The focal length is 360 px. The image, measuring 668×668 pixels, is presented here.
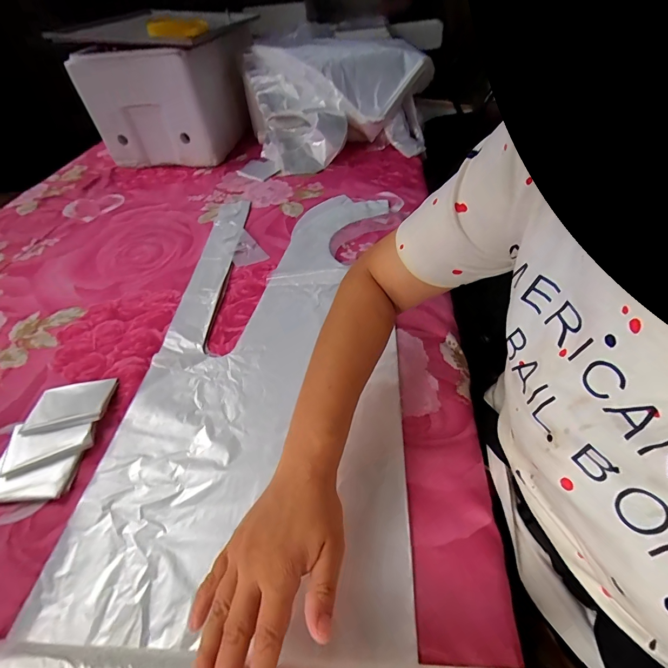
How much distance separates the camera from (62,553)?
31.2cm

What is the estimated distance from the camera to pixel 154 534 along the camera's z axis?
0.322 meters

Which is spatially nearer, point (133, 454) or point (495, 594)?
point (495, 594)

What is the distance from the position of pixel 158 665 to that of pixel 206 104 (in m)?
1.112

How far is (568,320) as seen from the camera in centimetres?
23.7

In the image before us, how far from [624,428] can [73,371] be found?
557mm

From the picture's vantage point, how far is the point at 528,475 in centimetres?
29.8

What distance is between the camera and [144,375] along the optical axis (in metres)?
0.451

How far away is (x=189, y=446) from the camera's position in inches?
14.89

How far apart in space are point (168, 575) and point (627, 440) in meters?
0.343

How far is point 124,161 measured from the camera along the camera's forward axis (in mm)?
899

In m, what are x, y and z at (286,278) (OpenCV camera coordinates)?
(-0.072, -0.084, 0.546)

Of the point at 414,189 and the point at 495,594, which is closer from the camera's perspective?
the point at 495,594

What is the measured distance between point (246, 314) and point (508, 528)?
400 mm

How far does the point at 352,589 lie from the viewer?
0.283 m

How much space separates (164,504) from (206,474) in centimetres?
4.3

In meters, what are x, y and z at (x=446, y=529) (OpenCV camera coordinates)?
(0.098, 0.169, 0.314)

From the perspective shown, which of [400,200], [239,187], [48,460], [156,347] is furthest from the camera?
[239,187]

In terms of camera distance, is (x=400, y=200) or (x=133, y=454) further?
(x=400, y=200)

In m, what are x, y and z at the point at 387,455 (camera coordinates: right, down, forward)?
(0.052, 0.119, 0.355)

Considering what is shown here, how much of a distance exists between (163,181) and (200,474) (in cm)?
75.5

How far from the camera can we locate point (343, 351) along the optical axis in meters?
0.326

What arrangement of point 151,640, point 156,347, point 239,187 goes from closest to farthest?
point 151,640, point 156,347, point 239,187
